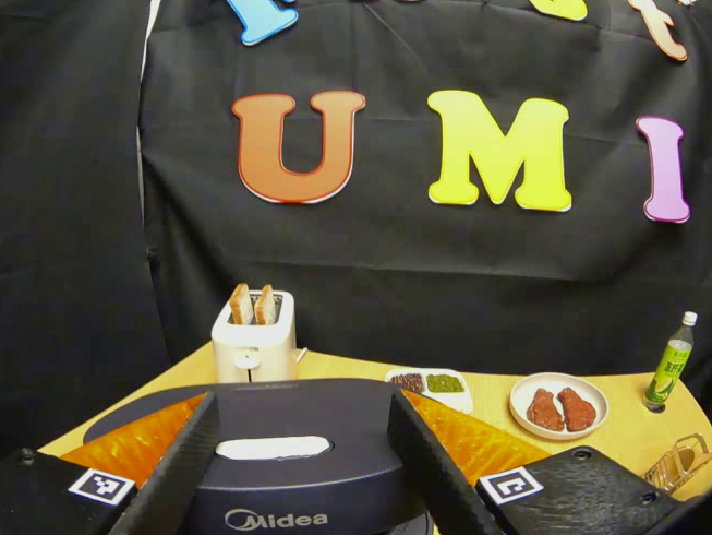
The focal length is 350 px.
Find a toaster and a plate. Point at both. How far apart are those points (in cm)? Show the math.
Toaster: at (254, 339), depth ~ 45.7 cm
Plate: at (559, 406), depth ~ 41.7 cm
Gap across the image ~ 51.2 cm
Depth gap = 45.7 - 41.7 = 4.0 cm
Straight-line distance = sqrt(gap across the image**2 + depth gap**2) = sqrt(51.2**2 + 4.0**2) = 51.4 cm
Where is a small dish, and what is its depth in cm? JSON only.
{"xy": [430, 384], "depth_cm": 54.3}
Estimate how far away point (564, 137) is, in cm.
58.9
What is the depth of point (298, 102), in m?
0.724
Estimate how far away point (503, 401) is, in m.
0.484
